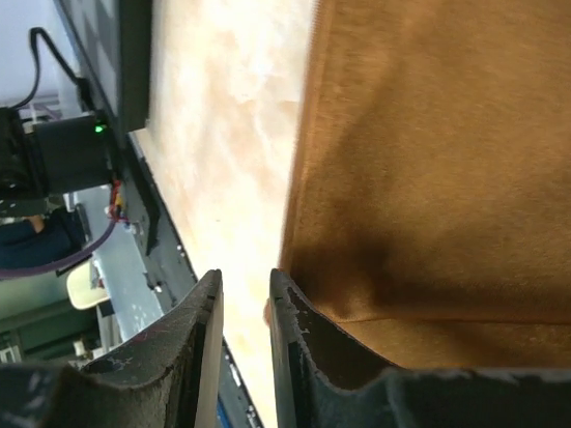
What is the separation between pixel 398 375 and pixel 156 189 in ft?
1.025

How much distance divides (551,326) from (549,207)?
25mm

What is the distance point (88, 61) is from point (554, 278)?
1.095 feet

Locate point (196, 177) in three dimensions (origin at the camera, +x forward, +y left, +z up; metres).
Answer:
(0.248, 0.050, 0.020)

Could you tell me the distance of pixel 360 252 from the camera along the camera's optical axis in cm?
13.0

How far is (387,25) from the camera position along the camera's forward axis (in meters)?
0.099

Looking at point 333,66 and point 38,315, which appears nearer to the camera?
point 333,66

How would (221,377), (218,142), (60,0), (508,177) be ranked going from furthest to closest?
1. (60,0)
2. (221,377)
3. (218,142)
4. (508,177)

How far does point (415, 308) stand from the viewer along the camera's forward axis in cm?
12.0

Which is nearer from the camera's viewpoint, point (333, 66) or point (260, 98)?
point (333, 66)

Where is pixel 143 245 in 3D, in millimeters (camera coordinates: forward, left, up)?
(374, 121, -26)

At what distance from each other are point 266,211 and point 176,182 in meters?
0.119

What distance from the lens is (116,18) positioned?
230 millimetres

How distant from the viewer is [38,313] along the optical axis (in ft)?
14.410

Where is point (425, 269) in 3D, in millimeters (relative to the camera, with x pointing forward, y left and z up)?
(114, -35, -14)

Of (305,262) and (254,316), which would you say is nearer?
(305,262)

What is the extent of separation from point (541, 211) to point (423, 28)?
4.3cm

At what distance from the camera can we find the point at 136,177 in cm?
34.6

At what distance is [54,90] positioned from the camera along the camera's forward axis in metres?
0.658

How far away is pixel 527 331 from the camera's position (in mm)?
96

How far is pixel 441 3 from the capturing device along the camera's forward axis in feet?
0.292

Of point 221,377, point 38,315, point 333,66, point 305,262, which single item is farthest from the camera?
point 38,315

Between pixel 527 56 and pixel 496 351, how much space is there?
0.063 m
